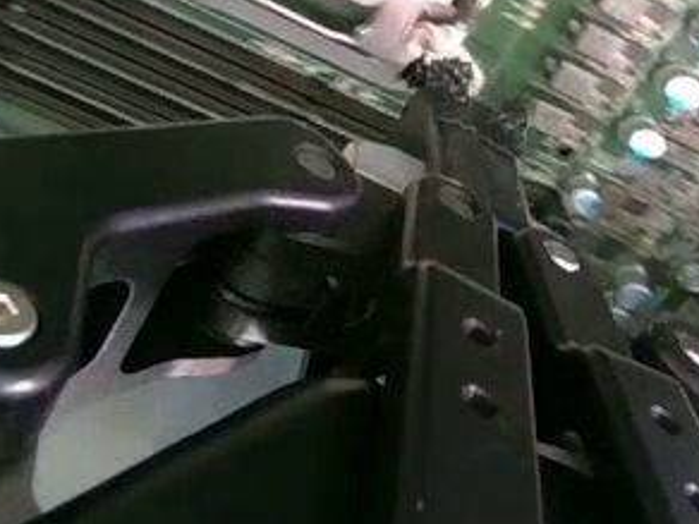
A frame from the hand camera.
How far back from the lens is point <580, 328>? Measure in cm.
Looks like 10.9 cm.
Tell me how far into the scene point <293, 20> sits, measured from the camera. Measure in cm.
About 21.0 cm.
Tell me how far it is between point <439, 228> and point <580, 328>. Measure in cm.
I'd say 2.0 cm.
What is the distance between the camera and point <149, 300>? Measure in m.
It's roughly 0.101 m from the lens.
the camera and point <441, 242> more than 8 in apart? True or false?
False.
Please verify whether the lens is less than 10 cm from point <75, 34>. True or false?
False.
